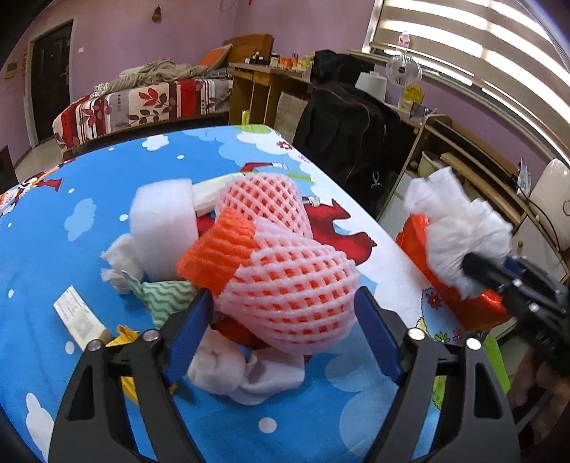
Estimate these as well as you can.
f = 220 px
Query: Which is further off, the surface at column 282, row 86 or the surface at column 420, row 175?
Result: the surface at column 282, row 86
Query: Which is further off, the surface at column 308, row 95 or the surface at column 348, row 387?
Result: the surface at column 308, row 95
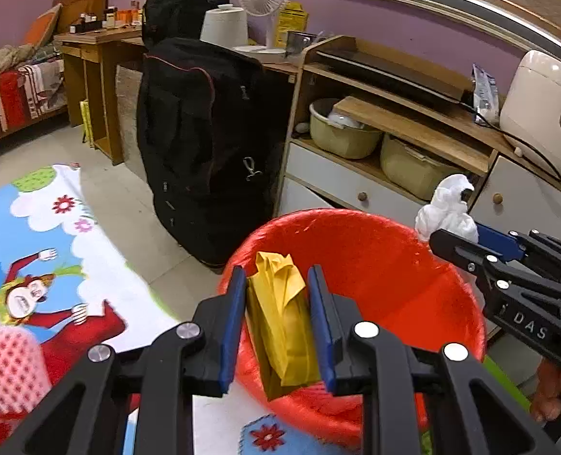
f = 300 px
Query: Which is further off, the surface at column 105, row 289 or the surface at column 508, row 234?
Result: the surface at column 105, row 289
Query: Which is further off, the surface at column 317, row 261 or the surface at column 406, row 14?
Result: the surface at column 406, row 14
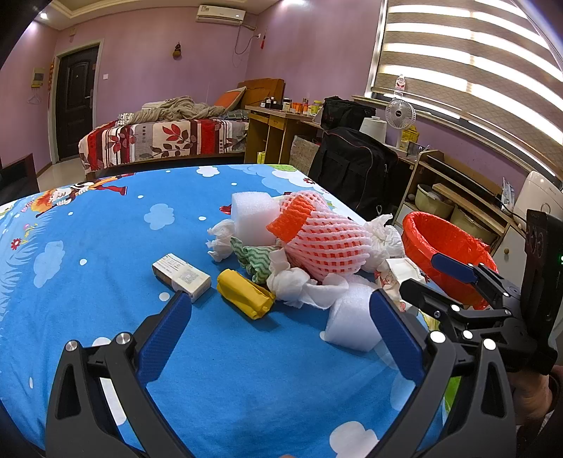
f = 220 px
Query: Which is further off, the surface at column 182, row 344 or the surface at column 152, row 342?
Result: the surface at column 182, row 344
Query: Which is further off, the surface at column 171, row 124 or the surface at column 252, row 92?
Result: the surface at column 252, row 92
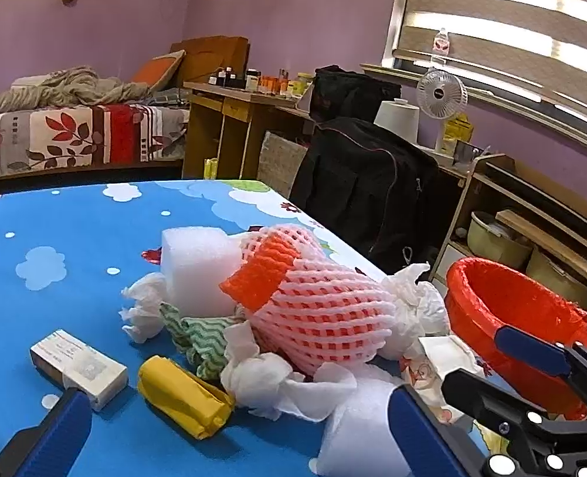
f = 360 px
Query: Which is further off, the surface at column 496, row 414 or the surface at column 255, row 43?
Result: the surface at column 255, row 43
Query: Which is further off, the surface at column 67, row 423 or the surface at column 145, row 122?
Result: the surface at column 145, row 122
